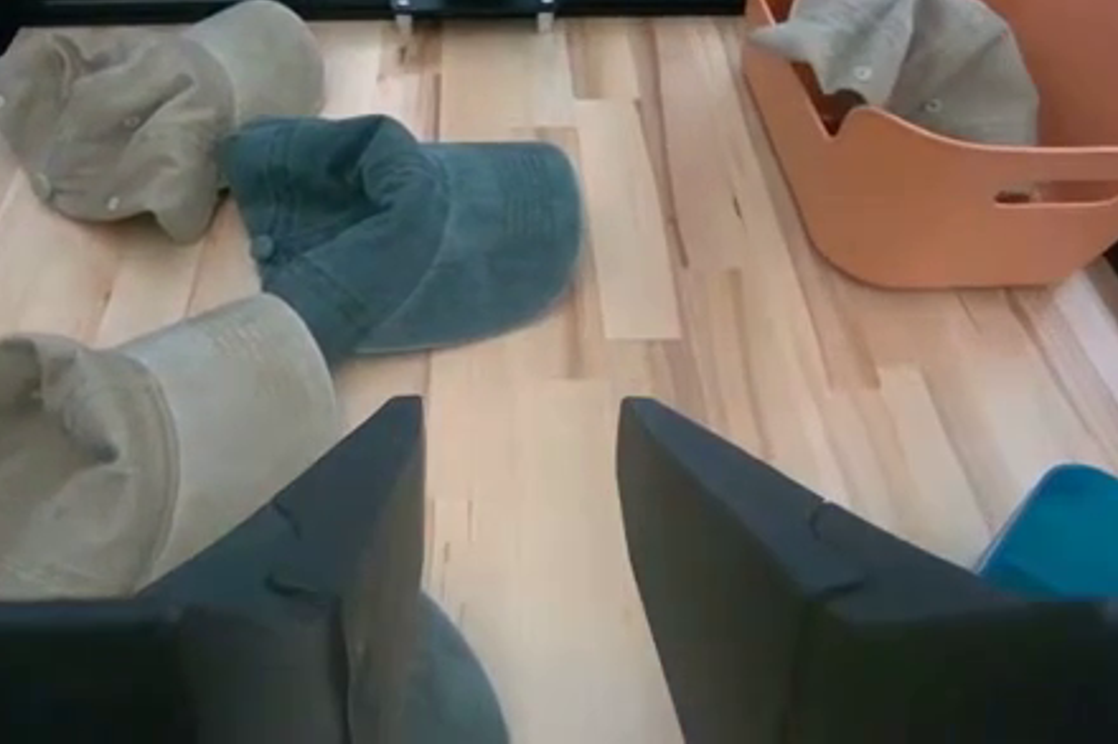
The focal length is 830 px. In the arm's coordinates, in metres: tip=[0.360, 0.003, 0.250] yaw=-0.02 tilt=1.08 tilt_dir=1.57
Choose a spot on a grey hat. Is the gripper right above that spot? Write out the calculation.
Grey hat: pixel (415, 237)
Spot straight below the gripper: below the picture
Error right in the picture ≈ -0.037 m
Error up in the picture ≈ 0.241 m
Picture right, in the arm's axes = (cos(yaw), sin(yaw)) = (cos(-0.02), sin(-0.02)) = (1.000, -0.020)
Picture up, in the arm's axes = (-sin(yaw), cos(yaw)) = (0.020, 1.000)
Move = error right · picture right + error up · picture up = -0.037 · (1.000, -0.020) + 0.241 · (0.020, 1.000) = (-0.032, 0.242) m
Target = tip + move = (0.360, 0.003) + (-0.032, 0.242) = (0.328, 0.245) m
Distance to move = √((-0.032)² + 0.242²) = 0.244 m
Lined up (within 0.02 m)? 0.244 ≥ 0.02, so no
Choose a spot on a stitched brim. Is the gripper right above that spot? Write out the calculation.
Stitched brim: pixel (511, 247)
Spot straight below the gripper: below the picture
Error right in the picture ≈ 0.013 m
Error up in the picture ≈ 0.251 m
Picture right, in the arm's axes = (cos(yaw), sin(yaw)) = (cos(-0.02), sin(-0.02)) = (1.000, -0.020)
Picture up, in the arm's axes = (-sin(yaw), cos(yaw)) = (0.020, 1.000)
Move = error right · picture right + error up · picture up = 0.013 · (1.000, -0.020) + 0.251 · (0.020, 1.000) = (0.018, 0.251) m
Target = tip + move = (0.360, 0.003) + (0.018, 0.251) = (0.378, 0.254) m
Distance to move = √(0.018² + 0.251²) = 0.252 m
Lined up (within 0.02 m)? 0.252 ≥ 0.02, so no
